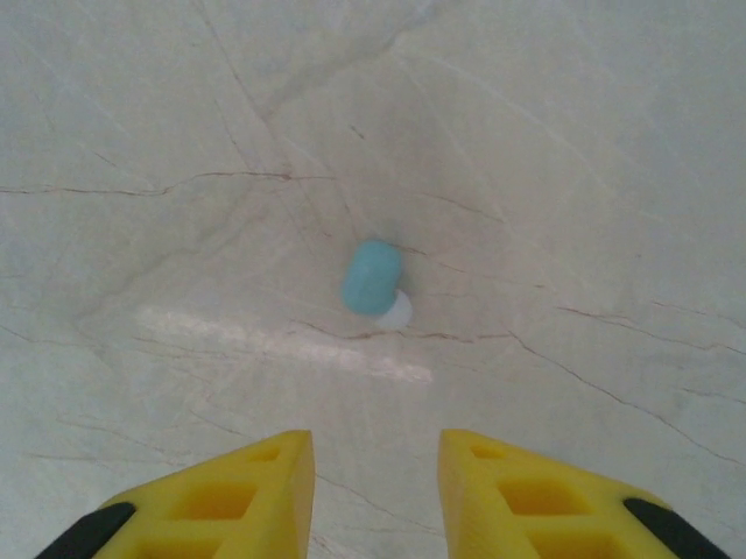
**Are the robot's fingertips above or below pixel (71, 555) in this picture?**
above

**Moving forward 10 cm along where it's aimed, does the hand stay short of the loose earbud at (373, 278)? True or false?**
false

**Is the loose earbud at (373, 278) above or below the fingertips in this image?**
above

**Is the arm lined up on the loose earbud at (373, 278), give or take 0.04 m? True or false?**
true

